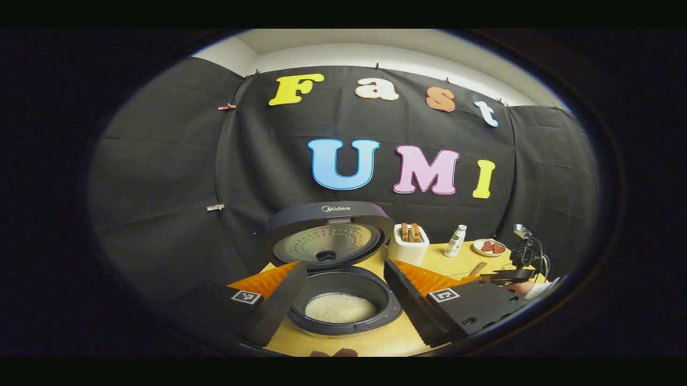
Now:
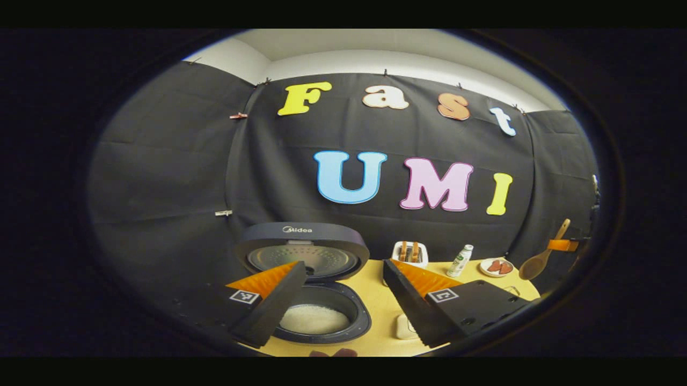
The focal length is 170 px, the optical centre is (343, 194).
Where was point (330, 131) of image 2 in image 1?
[323, 120]
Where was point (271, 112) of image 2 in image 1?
[262, 103]
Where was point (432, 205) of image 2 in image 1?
[423, 189]
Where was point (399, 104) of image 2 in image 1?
[389, 95]
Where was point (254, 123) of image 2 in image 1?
[243, 113]
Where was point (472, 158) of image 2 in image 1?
[457, 146]
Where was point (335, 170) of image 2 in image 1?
[329, 158]
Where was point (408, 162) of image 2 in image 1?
[399, 149]
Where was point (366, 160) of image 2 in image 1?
[360, 147]
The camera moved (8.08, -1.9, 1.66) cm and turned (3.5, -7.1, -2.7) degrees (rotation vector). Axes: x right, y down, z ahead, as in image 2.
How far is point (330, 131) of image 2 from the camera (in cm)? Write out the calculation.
Same point in image 1: (323, 120)
Lens distortion: too large to triangulate
Depth ≈ 76.6 cm
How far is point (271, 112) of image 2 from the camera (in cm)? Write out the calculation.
Same point in image 1: (262, 103)
Lens distortion: too large to triangulate
Depth ≈ 77.3 cm
